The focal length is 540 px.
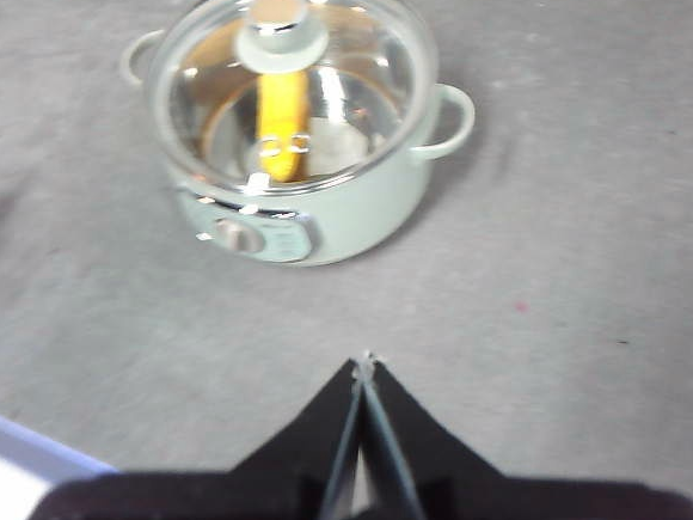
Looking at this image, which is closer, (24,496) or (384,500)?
(384,500)

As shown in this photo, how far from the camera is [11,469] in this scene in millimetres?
456

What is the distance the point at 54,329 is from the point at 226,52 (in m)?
0.296

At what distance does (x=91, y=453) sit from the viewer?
455 mm

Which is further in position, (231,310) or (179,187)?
(231,310)

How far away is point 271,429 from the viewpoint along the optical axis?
0.451m

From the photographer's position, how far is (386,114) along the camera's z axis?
0.497 meters

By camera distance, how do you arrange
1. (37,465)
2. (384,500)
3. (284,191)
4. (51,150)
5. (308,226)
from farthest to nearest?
(51,150)
(37,465)
(308,226)
(284,191)
(384,500)

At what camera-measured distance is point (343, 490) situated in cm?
9.6

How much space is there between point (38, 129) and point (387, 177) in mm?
430

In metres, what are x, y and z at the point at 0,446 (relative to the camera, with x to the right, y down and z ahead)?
(-0.292, 0.158, 0.465)

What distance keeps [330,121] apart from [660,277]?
13.48 inches

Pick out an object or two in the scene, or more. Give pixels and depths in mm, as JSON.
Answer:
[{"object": "blue strip", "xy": [36, 441], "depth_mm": 465}, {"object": "yellow corn", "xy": [283, 126], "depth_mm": 473}, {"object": "lid", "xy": [293, 90], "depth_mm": 465}, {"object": "pot", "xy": [336, 215], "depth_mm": 425}]

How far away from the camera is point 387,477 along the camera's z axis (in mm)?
91

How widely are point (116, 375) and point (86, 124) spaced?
0.977 ft

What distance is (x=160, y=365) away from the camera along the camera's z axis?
1.588 feet

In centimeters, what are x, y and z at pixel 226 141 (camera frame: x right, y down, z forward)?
(-11.5, -11.4, 52.5)

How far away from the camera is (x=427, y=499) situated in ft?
0.220
